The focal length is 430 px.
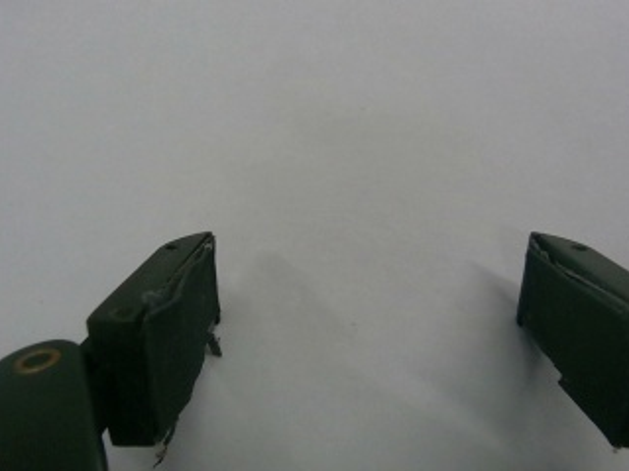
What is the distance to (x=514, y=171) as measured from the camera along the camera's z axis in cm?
12.2

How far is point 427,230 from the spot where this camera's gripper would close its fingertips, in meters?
0.019

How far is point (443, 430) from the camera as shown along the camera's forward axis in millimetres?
90

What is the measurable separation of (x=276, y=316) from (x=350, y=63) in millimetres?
92

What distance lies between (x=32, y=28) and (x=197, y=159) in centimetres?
9.6

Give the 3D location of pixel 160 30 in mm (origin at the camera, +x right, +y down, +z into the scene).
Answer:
(-57, -76, 159)

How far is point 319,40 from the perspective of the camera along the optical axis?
15.2cm

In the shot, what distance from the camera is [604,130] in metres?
0.128

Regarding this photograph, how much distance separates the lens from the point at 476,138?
12.9cm

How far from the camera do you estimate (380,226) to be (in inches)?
4.51

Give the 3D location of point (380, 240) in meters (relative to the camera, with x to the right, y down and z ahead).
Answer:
(0.018, 0.001, 0.112)

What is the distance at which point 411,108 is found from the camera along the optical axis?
0.135 meters

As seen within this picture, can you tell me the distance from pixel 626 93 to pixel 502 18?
0.051 meters

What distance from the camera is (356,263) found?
0.109m

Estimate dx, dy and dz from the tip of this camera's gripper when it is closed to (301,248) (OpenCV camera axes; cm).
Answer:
(-1.7, -0.5, 0.0)

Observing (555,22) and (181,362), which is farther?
(555,22)

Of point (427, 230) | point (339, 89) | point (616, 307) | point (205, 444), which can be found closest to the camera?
point (616, 307)

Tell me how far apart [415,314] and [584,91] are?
99 millimetres

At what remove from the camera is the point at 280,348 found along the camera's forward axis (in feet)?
0.326

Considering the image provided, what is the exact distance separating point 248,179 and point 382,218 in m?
0.040

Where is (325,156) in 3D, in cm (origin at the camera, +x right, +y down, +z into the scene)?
(0.3, -2.4, 12.6)

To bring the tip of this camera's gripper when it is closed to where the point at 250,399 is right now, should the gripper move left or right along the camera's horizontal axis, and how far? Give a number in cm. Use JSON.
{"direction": "left", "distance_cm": 2.8}

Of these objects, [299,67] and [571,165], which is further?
[299,67]

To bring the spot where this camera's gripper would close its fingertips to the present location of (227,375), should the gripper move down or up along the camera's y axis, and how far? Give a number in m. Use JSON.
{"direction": "down", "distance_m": 0.023}

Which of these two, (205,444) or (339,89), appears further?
(339,89)

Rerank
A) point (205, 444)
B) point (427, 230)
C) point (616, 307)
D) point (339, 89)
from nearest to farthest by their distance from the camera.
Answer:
point (616, 307) < point (205, 444) < point (427, 230) < point (339, 89)

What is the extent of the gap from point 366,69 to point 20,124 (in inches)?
4.44
